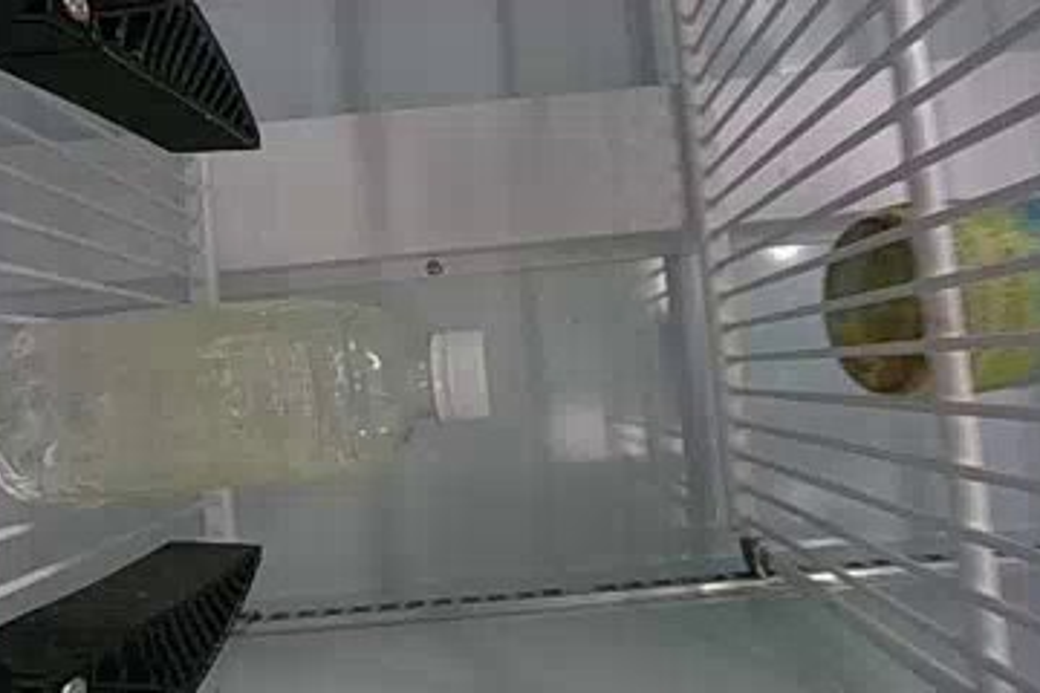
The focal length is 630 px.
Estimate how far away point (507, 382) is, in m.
0.366
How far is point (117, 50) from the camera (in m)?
0.123
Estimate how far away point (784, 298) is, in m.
0.355
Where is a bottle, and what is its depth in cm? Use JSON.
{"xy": [169, 402], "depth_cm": 18.6}
